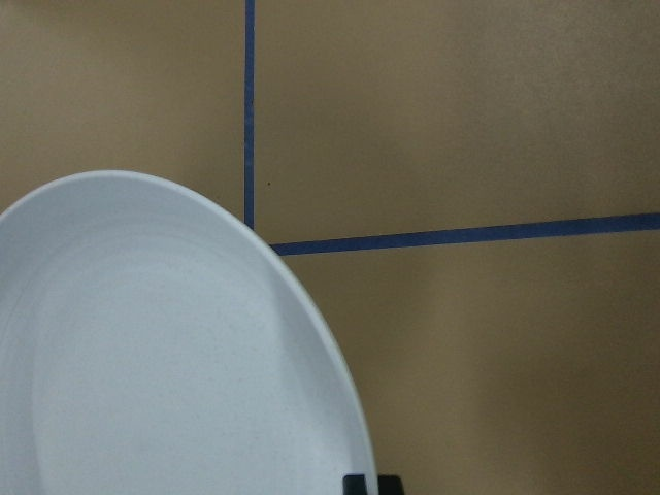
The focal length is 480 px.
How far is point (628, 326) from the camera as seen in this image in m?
0.29

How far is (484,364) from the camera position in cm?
32.0

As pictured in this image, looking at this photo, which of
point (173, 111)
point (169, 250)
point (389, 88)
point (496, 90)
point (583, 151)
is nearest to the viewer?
point (169, 250)

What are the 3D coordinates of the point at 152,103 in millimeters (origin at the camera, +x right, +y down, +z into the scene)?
(-179, -142, 476)

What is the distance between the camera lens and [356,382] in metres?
0.36

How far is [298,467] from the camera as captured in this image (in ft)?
0.57

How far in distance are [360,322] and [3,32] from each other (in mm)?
598

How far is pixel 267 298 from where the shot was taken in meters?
0.18

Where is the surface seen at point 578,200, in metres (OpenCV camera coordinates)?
(0.158, -0.029, 0.305)

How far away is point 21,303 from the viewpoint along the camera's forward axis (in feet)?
0.68

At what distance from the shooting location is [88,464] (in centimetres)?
20.0

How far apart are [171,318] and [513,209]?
0.769 ft

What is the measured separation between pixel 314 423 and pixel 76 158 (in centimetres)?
46.5

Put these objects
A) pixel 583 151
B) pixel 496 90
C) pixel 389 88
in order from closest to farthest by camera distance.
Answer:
1. pixel 583 151
2. pixel 496 90
3. pixel 389 88

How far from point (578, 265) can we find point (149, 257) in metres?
0.25

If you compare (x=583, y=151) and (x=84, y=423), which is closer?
(x=84, y=423)

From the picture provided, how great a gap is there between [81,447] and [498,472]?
0.814 feet

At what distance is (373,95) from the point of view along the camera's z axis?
1.221 feet

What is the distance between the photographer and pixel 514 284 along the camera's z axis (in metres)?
0.32

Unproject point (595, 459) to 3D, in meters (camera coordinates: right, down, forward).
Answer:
(0.160, 0.129, 0.288)

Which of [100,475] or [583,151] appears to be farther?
[583,151]

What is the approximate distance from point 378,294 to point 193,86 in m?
0.27

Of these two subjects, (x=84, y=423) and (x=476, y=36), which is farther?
(x=476, y=36)
